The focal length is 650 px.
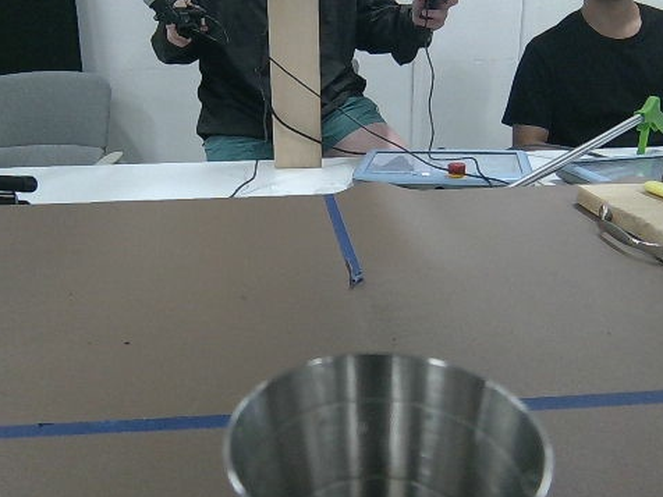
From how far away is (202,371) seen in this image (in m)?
0.35

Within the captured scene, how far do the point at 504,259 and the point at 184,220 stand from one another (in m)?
0.29

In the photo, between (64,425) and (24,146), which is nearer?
(64,425)

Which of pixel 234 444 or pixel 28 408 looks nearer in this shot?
pixel 234 444

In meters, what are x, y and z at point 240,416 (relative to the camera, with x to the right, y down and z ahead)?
(-0.015, 0.027, 0.104)

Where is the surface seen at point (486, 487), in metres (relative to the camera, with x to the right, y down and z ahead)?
(0.026, 0.040, 0.109)

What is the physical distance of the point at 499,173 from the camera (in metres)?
1.09

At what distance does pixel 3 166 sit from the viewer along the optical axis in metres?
2.17

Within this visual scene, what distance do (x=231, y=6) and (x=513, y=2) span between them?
4.609 ft

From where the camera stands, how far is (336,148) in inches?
62.23

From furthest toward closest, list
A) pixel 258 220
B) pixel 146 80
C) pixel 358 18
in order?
pixel 146 80, pixel 358 18, pixel 258 220

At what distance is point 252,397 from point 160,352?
27.3 centimetres

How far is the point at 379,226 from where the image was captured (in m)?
0.58

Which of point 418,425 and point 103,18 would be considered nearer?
point 418,425

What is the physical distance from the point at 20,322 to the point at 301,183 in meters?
0.80

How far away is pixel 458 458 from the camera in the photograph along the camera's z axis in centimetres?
11.5

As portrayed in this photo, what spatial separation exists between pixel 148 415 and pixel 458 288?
228 millimetres

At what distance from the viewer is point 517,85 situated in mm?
1760

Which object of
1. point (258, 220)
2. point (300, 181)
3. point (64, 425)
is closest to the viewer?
point (64, 425)

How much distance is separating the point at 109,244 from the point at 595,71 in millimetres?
1493

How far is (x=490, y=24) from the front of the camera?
2522mm

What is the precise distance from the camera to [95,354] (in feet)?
1.19

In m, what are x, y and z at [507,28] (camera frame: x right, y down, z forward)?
(0.686, -0.859, 2.533)
